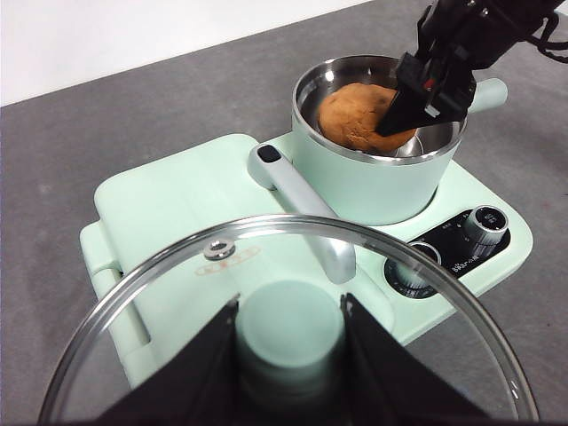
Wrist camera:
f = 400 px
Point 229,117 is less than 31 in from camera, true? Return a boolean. True
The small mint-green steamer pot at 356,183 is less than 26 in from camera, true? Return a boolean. True
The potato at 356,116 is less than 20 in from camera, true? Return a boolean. True
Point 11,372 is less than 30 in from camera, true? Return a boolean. True
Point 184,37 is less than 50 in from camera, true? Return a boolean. True
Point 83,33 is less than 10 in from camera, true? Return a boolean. False
